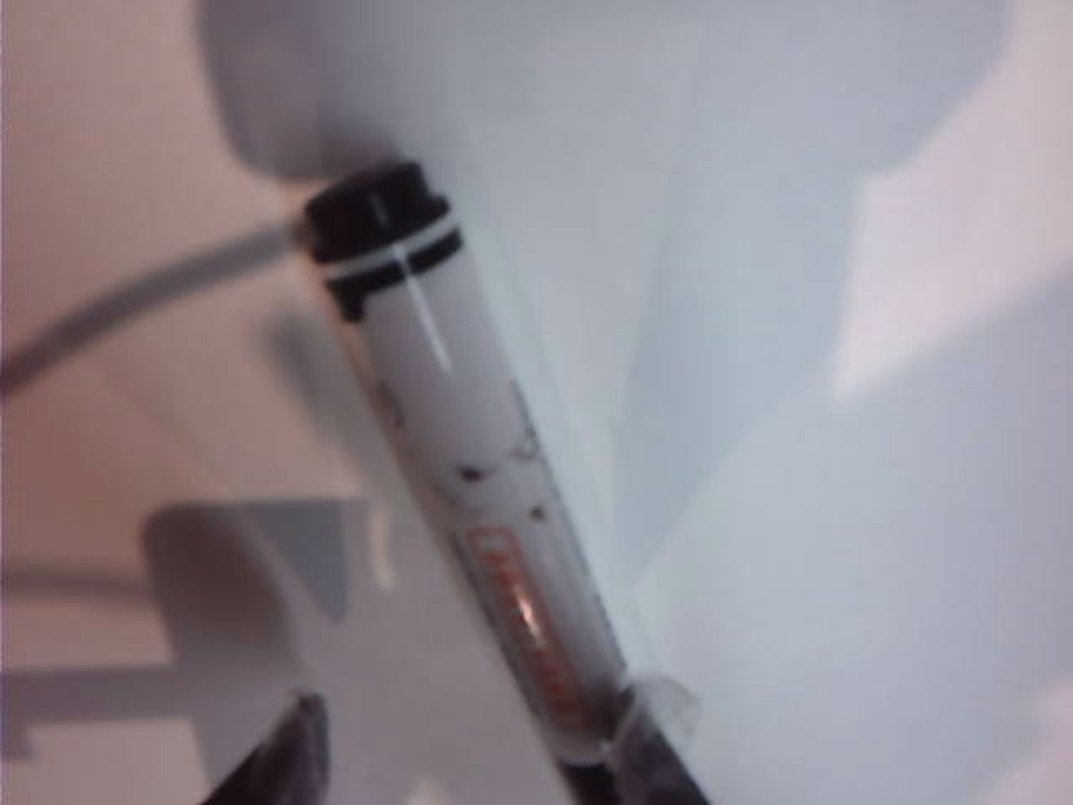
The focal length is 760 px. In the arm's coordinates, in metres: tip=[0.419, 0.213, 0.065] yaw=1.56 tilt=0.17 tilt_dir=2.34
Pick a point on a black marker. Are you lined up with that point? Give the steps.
Black marker: pixel (451, 451)
Where the gripper would land: (472, 592)
Gap right in the picture ≈ -0.001 m
Gap up in the picture ≈ 0.030 m
Picture right, in the arm's axes = (cos(yaw), sin(yaw)) = (cos(1.56), sin(1.56)) = (0.011, 1.000)
Picture up, in the arm's axes = (-sin(yaw), cos(yaw)) = (-1.000, 0.011)
Move = gap right · picture right + gap up · picture up = -0.001 · (0.011, 1.000) + 0.030 · (-1.000, 0.011) = (-0.030, -0.001) m
New position = tip + move = (0.419, 0.213) + (-0.030, -0.001) = (0.389, 0.212) m
Distance to move = √((-0.030)² + (-0.001)²) = 0.030 m
Lined up (within 0.02 m)? 0.030 ≥ 0.02, so no
